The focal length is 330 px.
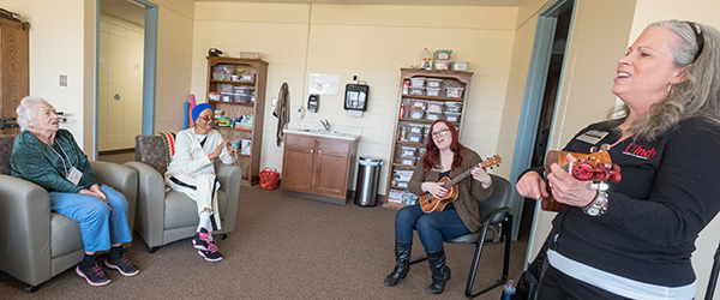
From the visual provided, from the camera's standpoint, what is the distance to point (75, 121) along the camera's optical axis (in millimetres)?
3494

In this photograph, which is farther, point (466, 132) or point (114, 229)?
point (466, 132)

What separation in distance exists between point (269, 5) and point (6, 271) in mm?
3912

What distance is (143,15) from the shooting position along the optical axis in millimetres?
5512

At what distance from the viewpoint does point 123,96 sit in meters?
6.11

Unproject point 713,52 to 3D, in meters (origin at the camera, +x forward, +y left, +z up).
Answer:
(0.76, -0.81, 0.22)

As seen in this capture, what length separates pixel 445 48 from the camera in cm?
422

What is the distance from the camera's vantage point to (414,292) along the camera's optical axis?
223 centimetres

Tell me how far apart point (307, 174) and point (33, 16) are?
10.8 ft

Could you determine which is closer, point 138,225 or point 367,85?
point 138,225

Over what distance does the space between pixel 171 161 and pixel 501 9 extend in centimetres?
399

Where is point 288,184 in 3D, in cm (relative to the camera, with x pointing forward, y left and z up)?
(426, 92, -44)

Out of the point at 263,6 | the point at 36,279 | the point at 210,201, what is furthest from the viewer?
the point at 263,6

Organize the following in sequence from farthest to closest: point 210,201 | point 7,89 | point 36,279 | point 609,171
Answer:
point 7,89 > point 210,201 > point 36,279 > point 609,171

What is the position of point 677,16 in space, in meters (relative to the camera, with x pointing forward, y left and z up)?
(1.72, -1.65, 0.69)

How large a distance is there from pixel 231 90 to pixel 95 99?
1.55 metres

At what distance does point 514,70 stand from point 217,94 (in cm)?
388

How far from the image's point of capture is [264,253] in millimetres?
2580

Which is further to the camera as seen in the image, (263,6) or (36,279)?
(263,6)

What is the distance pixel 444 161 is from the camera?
95.0 inches

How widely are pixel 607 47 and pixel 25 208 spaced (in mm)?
3323

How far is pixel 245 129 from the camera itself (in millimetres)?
4699

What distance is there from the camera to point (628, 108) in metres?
0.97
